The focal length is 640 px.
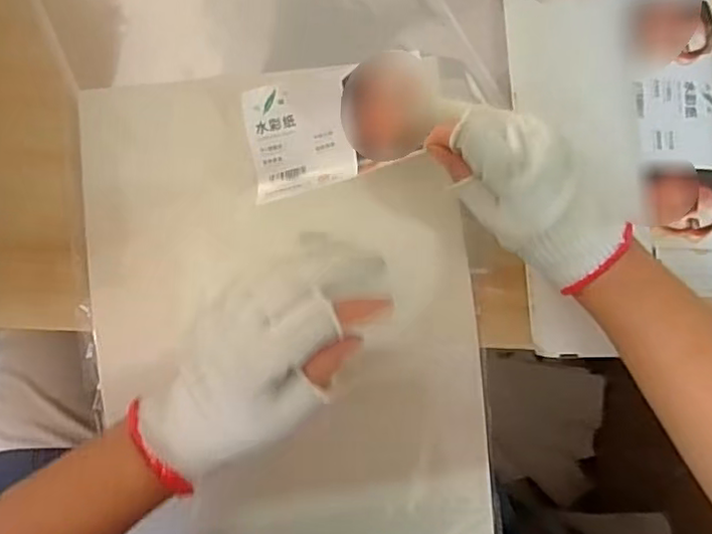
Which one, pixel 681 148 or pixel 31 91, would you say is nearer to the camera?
pixel 31 91

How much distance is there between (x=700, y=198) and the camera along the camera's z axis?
47.9 cm

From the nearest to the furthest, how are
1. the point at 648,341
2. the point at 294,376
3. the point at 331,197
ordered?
the point at 294,376
the point at 648,341
the point at 331,197

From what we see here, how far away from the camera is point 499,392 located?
1.24m

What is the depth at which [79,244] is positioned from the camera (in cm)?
43.1

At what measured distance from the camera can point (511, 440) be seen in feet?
4.08

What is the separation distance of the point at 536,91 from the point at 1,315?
0.40 meters

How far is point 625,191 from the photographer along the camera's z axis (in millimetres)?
465

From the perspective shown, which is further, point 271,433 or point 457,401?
point 457,401

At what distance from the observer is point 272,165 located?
443mm

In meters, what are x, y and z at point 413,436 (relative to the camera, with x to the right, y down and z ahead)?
(0.040, 0.120, 0.474)

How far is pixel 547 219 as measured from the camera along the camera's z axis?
15.22 inches

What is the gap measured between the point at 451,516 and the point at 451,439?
5.6cm

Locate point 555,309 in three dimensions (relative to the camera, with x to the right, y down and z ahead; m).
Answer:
(0.139, 0.028, 0.463)

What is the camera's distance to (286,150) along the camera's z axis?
0.44 metres

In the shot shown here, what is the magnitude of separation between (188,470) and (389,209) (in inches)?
8.26

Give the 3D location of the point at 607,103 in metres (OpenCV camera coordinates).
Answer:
(0.184, -0.121, 0.473)

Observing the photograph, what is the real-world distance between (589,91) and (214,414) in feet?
1.14

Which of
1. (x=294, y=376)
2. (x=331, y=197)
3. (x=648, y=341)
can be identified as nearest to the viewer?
(x=294, y=376)

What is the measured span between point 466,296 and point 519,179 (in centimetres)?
11.1

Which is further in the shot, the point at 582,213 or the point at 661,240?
the point at 661,240

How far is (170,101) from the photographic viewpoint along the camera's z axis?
0.68 m

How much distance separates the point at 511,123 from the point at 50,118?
0.999 ft
